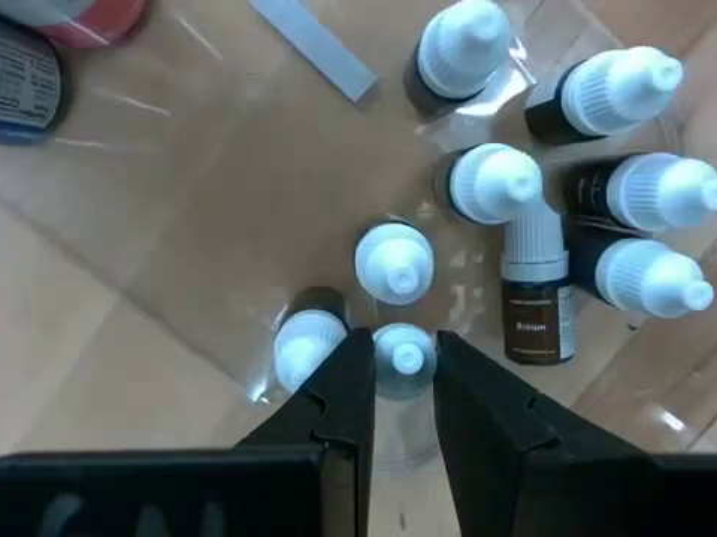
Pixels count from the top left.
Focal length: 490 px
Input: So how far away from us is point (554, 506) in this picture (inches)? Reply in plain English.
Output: Seen from the camera, point (554, 506) lies at a depth of 2.0 in.
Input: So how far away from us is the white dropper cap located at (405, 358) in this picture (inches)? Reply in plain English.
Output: Seen from the camera, the white dropper cap located at (405, 358) lies at a depth of 3.8 in.
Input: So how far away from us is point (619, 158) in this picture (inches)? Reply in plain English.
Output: Seen from the camera, point (619, 158) lies at a depth of 4.9 in.
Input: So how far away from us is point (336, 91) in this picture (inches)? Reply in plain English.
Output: Seen from the camera, point (336, 91) lies at a depth of 5.3 in.
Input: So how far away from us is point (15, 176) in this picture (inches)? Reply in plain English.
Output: Seen from the camera, point (15, 176) lies at a depth of 5.4 in.
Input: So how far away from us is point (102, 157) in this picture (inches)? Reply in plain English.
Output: Seen from the camera, point (102, 157) lies at a depth of 5.4 in.
